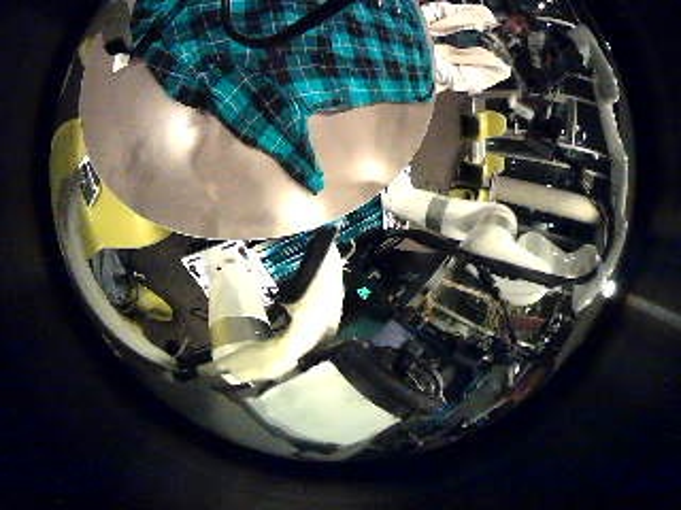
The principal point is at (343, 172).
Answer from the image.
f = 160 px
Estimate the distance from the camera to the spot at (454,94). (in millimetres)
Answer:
2161
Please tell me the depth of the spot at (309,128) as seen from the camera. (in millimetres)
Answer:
230
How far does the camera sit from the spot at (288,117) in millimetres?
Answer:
189
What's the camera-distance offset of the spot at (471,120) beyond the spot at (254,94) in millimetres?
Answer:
2029
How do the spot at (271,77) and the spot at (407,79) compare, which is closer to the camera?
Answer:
spot at (271,77)
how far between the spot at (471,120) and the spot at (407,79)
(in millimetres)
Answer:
2854
